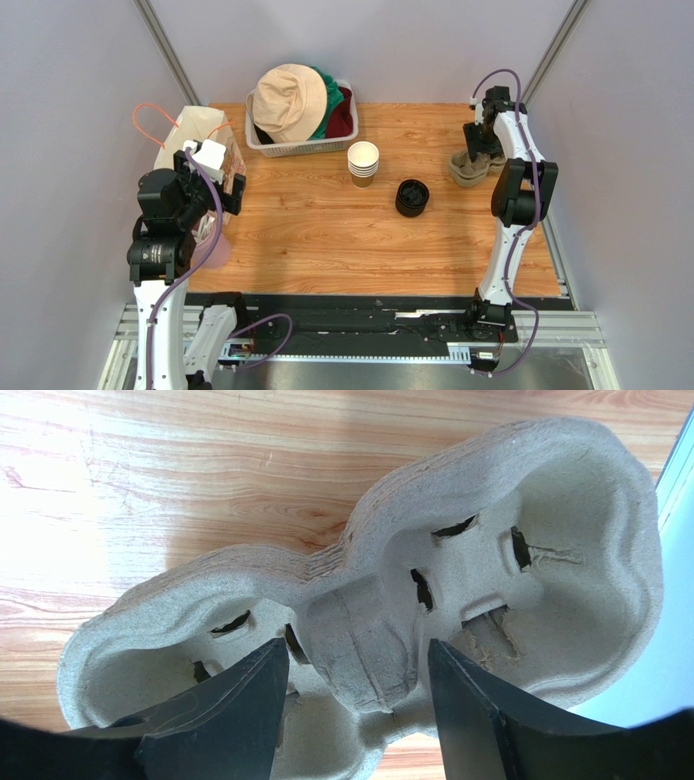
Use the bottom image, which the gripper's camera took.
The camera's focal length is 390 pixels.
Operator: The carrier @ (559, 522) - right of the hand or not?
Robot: Yes
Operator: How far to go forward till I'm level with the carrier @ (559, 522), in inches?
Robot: It's 1.3 inches.
